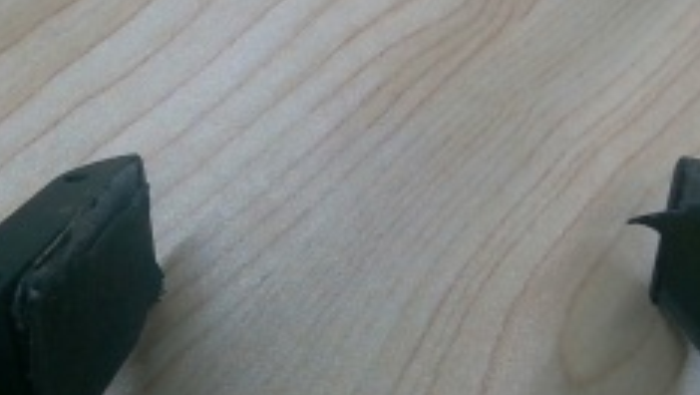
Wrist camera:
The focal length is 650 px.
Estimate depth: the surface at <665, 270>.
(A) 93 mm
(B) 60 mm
A

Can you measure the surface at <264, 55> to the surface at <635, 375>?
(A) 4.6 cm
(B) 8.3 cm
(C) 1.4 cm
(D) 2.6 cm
B

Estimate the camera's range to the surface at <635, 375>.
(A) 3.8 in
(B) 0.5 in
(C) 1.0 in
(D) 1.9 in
A

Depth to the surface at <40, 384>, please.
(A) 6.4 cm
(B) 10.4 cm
A

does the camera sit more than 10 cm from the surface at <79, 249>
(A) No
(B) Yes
A

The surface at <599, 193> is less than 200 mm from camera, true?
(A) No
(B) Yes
B

